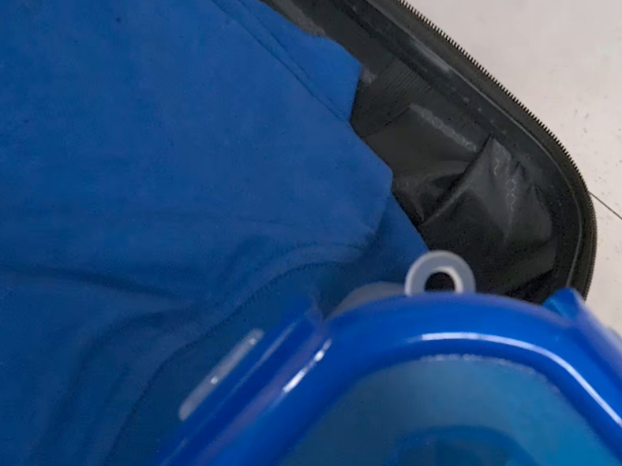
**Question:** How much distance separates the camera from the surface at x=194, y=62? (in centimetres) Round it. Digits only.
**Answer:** 23

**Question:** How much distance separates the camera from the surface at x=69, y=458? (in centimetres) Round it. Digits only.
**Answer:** 16

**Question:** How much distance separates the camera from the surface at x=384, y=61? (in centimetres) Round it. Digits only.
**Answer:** 27

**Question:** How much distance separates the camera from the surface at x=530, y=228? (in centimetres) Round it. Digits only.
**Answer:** 25

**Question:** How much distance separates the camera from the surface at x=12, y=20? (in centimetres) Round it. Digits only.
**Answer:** 21

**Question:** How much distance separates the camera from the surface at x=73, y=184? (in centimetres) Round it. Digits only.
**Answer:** 20

